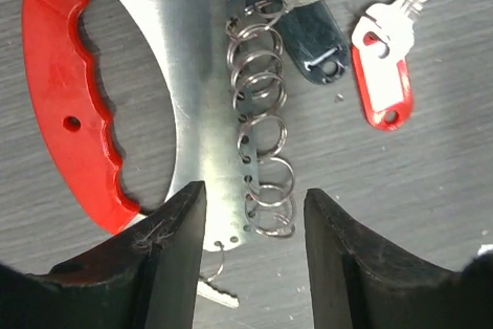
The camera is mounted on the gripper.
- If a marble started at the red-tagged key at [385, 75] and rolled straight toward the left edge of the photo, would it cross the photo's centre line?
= yes
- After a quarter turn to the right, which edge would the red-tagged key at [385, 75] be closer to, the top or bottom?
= bottom
